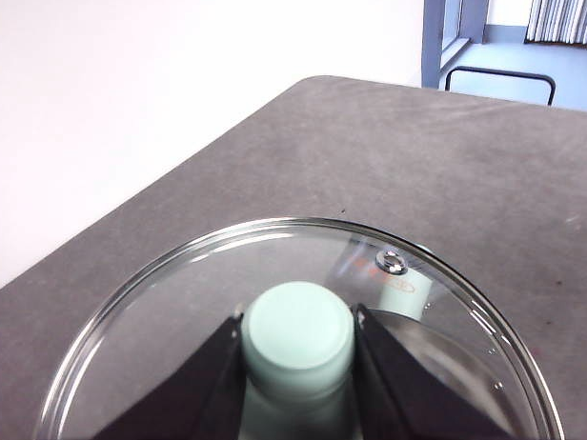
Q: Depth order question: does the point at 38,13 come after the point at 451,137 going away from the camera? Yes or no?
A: no
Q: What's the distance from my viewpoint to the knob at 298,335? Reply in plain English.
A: The camera sees the knob at 298,335 at a depth of 10.5 centimeters.
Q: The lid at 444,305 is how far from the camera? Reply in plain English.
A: The distance from the camera to the lid at 444,305 comes out to 16.6 centimeters.
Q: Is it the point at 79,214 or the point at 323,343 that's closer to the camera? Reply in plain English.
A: From the camera's viewpoint, the closer of the point at 79,214 and the point at 323,343 is the point at 323,343.
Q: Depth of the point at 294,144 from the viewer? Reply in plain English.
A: The distance from the camera to the point at 294,144 comes out to 69.0 centimeters.
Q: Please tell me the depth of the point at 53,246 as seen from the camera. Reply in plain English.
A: Seen from the camera, the point at 53,246 lies at a depth of 55.5 centimeters.
